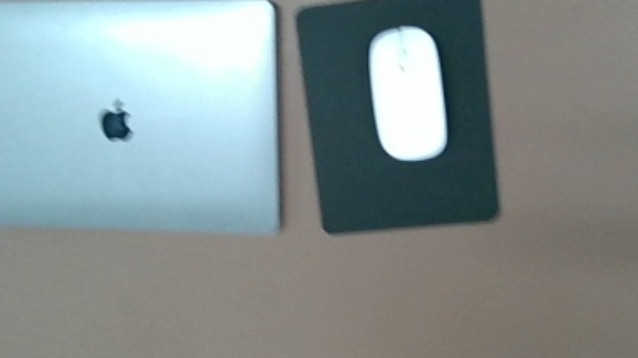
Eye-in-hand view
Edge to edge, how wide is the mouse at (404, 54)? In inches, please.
2.4 in

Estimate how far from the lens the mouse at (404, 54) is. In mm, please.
554 mm

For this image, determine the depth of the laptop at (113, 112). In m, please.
0.595 m

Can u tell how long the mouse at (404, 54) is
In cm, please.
11.5 cm

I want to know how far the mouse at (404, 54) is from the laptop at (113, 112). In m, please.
0.274 m

